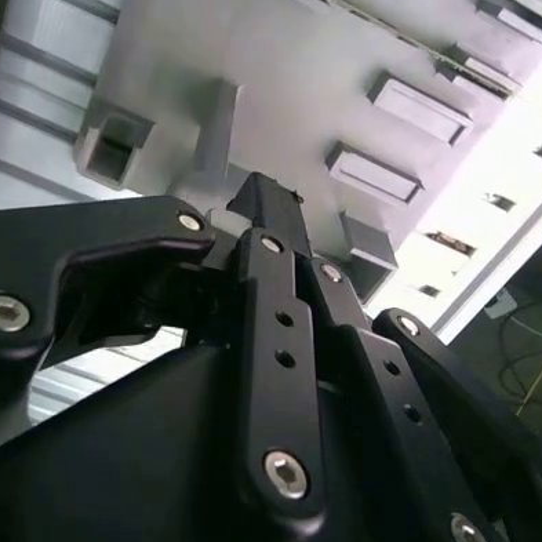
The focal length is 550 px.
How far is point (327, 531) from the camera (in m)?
0.067
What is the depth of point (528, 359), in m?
1.510
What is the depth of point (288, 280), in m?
0.112
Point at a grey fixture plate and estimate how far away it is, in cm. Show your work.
Position in the image: (200, 24)
Edge pixels: (125, 0), (494, 120)
Size in the image = √((494 − 125)² + (120 − 0)²) = 388 px
Actual size ≈ 21.8 cm
Distance from the camera = focal length × actual size / size in the image = 550 × 21.8 / 388 = 30.9 cm
